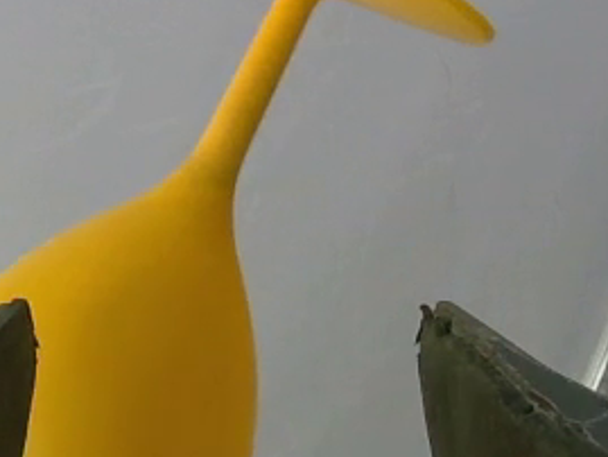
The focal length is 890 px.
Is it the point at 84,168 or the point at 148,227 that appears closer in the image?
the point at 148,227

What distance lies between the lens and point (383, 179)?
0.745 metres

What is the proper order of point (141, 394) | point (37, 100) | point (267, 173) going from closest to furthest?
point (141, 394)
point (37, 100)
point (267, 173)

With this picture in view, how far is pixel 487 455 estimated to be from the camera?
113mm

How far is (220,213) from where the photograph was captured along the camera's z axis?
0.572 feet

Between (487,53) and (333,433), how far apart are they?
0.350 meters

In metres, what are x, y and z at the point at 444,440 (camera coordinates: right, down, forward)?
(0.021, 0.032, 0.135)

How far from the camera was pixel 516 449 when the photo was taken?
0.335 ft

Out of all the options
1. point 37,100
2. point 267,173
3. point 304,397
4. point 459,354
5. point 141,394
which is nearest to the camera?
point 459,354

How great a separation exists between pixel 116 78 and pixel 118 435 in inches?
21.07

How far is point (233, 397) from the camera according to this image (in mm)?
175

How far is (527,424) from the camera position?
0.323 feet

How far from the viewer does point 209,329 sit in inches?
6.67

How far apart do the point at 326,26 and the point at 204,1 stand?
0.100m

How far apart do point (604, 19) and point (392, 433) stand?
0.404 m

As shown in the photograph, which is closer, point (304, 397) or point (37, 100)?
point (37, 100)

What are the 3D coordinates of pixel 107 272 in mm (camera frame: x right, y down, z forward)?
(-37, 8, 164)

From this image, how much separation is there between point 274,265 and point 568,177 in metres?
0.275

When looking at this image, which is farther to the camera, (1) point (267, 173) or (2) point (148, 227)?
(1) point (267, 173)

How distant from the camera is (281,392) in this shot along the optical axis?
754mm

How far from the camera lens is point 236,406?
176mm

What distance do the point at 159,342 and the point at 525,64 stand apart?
2.153 ft

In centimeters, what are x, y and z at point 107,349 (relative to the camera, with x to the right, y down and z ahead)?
(-3.6, 2.2, 16.1)
